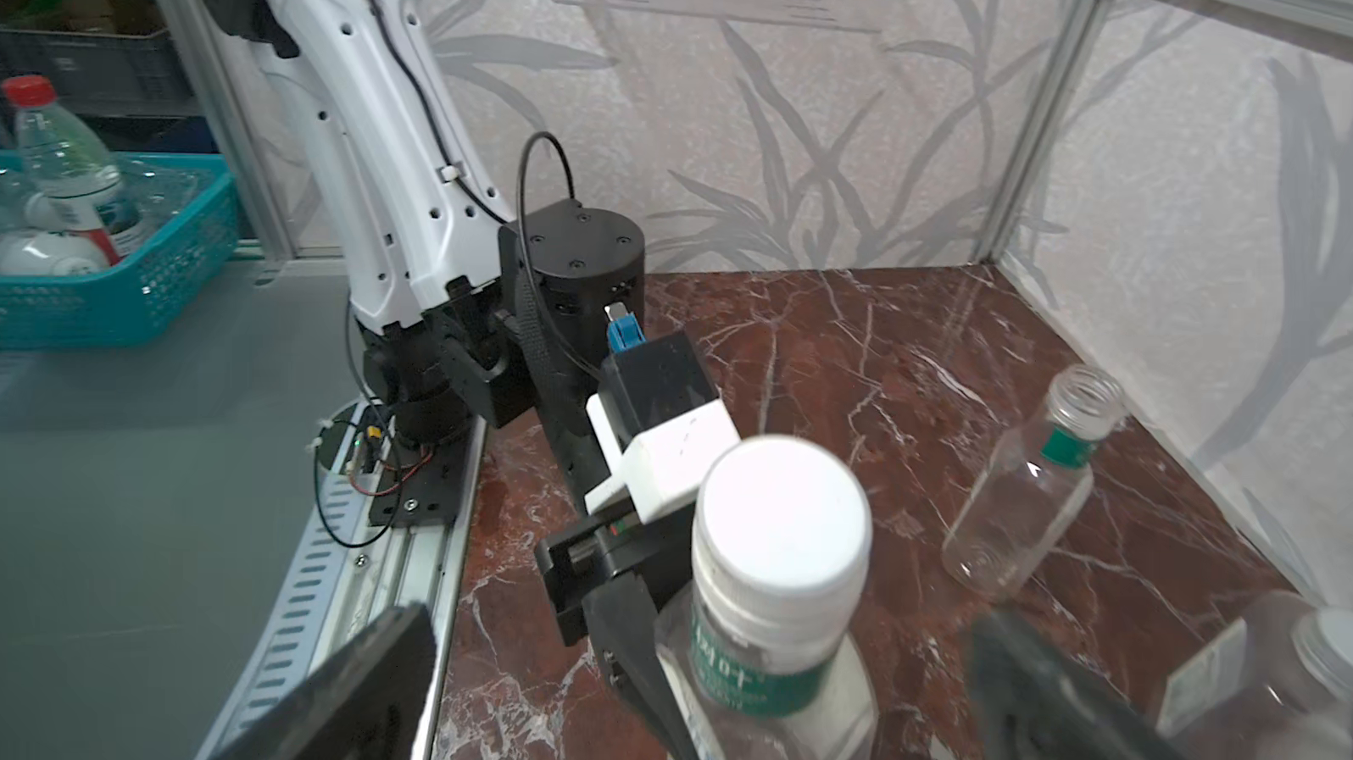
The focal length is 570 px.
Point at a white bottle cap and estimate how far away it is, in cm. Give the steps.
Position in the image: (783, 510)
Opposite edges: (693, 544), (867, 564)
Size in the image = sqrt((867 - 693)**2 + (564 - 544)**2) = 175 px
Physical size ~ 3.7 cm
Distance = focal length * physical size / size in the image = 570 * 3.7 / 175 = 12.1 cm
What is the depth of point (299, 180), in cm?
70.0
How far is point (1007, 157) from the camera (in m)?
0.83
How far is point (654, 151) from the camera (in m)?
0.77
